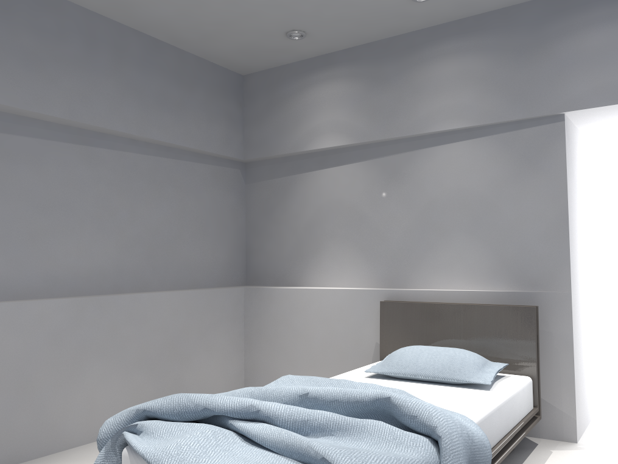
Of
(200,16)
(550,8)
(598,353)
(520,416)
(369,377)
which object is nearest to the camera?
(520,416)

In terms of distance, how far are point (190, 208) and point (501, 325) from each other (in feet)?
8.09

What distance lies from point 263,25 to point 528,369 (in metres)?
2.83

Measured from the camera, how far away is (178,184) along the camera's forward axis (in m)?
4.21

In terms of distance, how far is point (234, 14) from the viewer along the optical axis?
3597 millimetres

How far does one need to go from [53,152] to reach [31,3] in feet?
2.84

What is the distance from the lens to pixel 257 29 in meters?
3.83

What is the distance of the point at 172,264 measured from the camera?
4133 millimetres

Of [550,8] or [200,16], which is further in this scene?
[200,16]

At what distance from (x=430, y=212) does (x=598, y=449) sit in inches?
69.3

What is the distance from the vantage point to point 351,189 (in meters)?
4.21

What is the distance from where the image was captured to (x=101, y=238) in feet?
11.9

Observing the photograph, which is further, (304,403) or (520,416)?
(520,416)

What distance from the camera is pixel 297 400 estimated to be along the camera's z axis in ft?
7.35

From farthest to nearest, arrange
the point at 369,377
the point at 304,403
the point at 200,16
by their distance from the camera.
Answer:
the point at 200,16 > the point at 369,377 > the point at 304,403

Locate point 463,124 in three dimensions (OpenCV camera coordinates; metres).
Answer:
(1.05, -0.73, 3.66)

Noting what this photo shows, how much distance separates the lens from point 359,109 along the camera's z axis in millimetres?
4105

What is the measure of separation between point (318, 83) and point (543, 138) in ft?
5.83

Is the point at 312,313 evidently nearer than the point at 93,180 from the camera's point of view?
No

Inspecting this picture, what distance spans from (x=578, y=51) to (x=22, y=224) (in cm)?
351

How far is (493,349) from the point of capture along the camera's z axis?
331cm

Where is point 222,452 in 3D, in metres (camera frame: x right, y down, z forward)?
(-0.29, 0.74, 1.82)

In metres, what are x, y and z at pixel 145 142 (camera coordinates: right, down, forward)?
(-1.20, -0.66, 3.97)
